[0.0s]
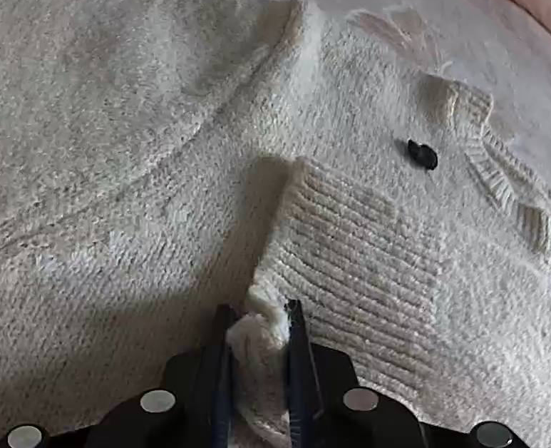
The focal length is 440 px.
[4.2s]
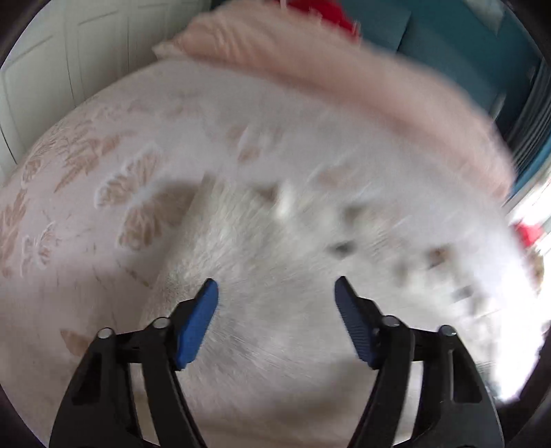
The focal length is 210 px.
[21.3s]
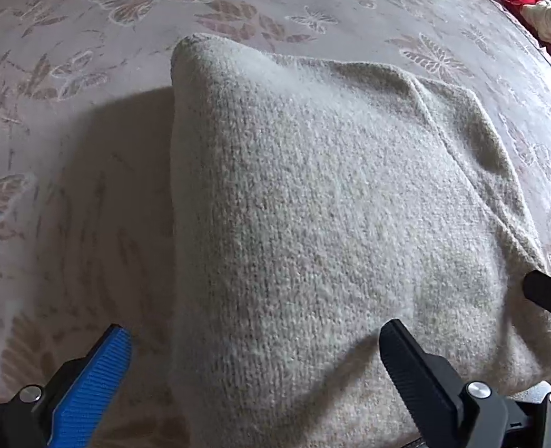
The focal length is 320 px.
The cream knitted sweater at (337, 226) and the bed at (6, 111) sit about 29.0 cm from each other.
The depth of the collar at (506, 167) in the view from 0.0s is 23.8 cm.
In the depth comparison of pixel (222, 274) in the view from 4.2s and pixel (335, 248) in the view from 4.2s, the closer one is pixel (222, 274) in the view from 4.2s.
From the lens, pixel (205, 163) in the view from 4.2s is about 22.3 cm away.
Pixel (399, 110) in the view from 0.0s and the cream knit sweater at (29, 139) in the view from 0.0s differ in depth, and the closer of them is the cream knit sweater at (29, 139) in the view from 0.0s.
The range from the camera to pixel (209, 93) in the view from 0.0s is 16.4 cm.
